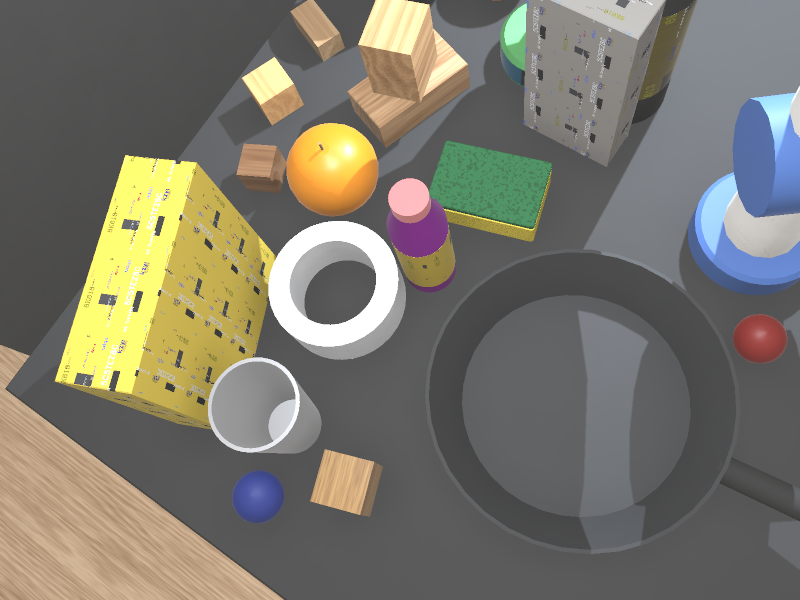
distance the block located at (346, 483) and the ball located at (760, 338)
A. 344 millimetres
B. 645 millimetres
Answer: A
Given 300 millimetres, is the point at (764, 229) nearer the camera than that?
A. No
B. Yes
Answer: A
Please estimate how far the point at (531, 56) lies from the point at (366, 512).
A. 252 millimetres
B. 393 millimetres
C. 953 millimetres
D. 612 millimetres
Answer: B
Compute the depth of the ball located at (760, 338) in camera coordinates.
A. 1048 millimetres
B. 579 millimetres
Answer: B
